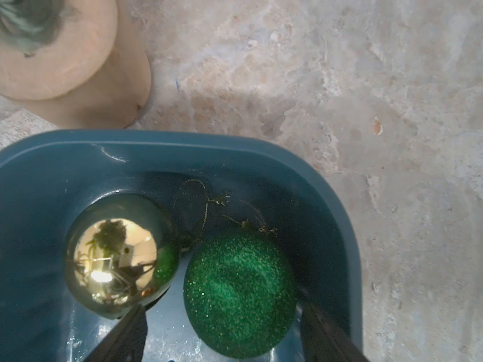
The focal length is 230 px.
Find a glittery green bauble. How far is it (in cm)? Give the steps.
Position in the image: (238, 277)
Edge pixels: (187, 312), (292, 277)
Apparent span = √((292 − 187)² + (312 − 277)²) = 111 px
True span ≈ 5.1 cm
Distance = focal length × true span / apparent span = 230 × 5.1 / 111 = 10.6 cm
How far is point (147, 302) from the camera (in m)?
0.112
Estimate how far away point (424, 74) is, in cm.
16.9
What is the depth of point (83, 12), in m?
0.117
